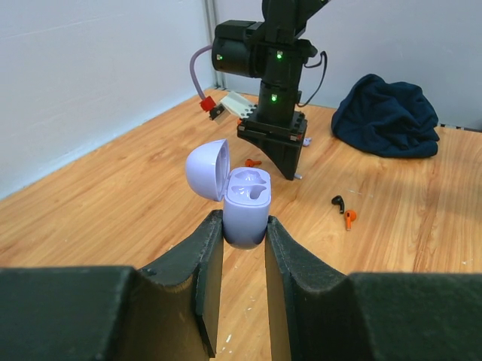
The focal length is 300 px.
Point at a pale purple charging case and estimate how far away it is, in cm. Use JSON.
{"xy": [247, 207], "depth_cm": 11.9}
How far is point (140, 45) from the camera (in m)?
0.706
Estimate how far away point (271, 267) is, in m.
0.103
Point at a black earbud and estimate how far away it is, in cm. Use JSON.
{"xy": [337, 201], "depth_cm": 44.2}
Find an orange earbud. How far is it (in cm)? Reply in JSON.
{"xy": [349, 218], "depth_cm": 41.0}
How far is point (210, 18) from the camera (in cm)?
85.4
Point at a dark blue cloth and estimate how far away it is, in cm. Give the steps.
Location: (388, 117)
Edges: (339, 106), (433, 129)
Size in pixels = √((433 − 339)² + (129 − 106)²) = 97 px
Physical size ≈ 17.9 cm
Distance = focal length × physical size / size in pixels = 300 × 17.9 / 97 = 55.4 cm
